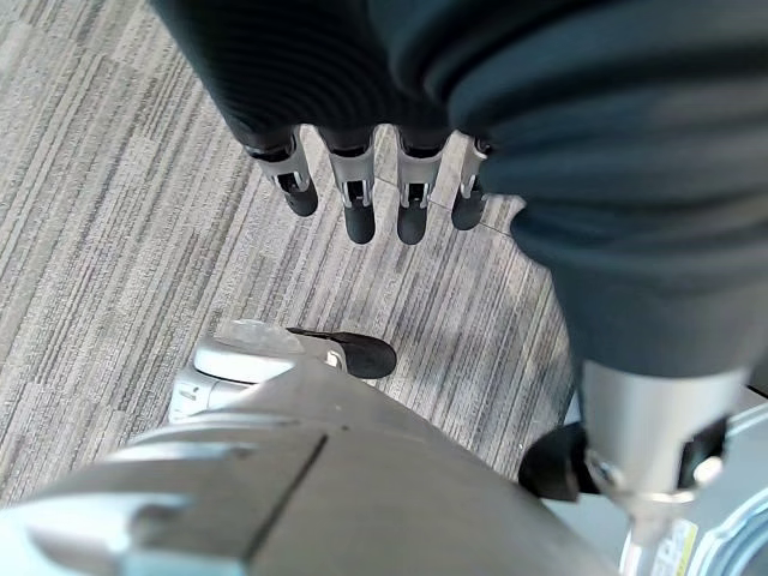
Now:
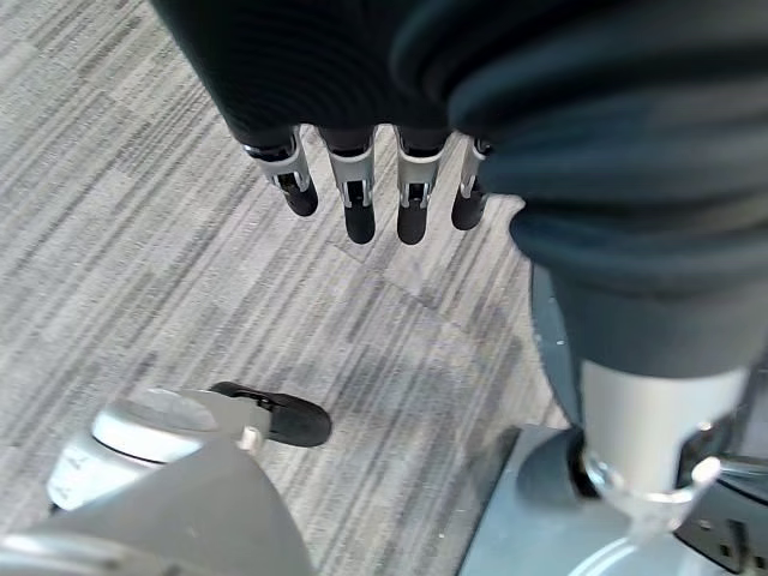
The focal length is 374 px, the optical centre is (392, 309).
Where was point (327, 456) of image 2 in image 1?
[396, 385]
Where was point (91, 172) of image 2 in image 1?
[116, 142]
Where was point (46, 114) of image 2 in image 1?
[58, 92]
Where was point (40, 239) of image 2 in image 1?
[88, 219]
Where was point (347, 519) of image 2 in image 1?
hidden
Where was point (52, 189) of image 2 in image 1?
[85, 167]
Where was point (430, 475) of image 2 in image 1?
[501, 391]
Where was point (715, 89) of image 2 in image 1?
on the gripper
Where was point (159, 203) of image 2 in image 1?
[185, 161]
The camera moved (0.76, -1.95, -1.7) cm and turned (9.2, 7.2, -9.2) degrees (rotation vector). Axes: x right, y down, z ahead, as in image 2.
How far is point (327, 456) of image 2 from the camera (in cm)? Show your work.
Match in image 1: (396, 385)
Lens distortion: small
Corrected for the turn = (396, 385) rotated by (-9.2, -7.2, 9.2) degrees = (330, 447)
Shift in y = 447 - 456 = -9 px, too small to triangulate
Depth: about 54.8 cm
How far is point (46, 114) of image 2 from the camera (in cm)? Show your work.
Match in image 1: (58, 92)
Lens distortion: small
Corrected for the turn = (58, 92) rotated by (-9.2, -7.2, 9.2) degrees = (38, 92)
Shift in y = 92 - 114 = -22 px
Pixels from centre = 92 - 309 = -217 px
Depth = (focal length * move down - pixels from centre * move ahead) / shift = (374 * (-1.95) - (-217) * (-1.7)) / (-22) = (-729.3 - 368.9) / (-22) = -1098.2 / (-22) = 49.9 cm
